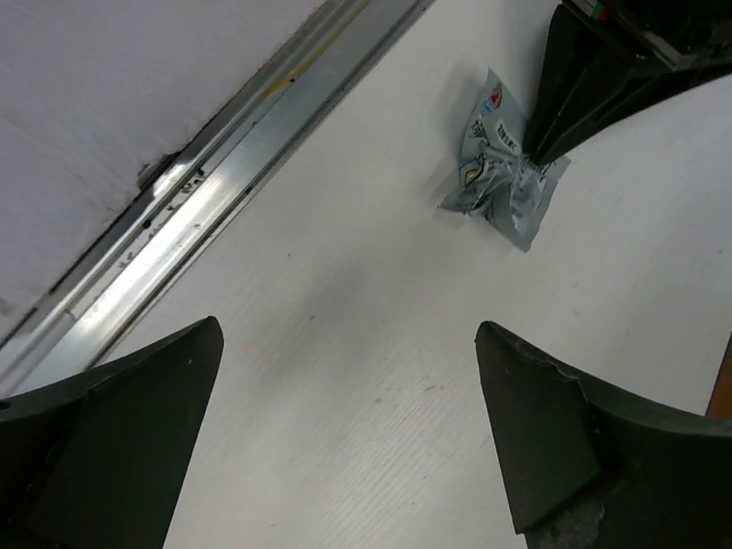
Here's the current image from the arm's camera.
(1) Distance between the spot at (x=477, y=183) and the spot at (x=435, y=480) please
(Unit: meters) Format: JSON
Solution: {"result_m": 0.185}
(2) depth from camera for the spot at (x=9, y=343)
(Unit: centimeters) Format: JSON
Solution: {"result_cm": 22.7}
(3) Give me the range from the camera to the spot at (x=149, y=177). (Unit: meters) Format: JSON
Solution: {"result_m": 0.235}
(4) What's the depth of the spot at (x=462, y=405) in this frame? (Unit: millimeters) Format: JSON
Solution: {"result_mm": 284}
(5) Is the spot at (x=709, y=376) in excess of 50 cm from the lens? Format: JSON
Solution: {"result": false}
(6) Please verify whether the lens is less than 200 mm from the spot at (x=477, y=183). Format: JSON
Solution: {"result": false}
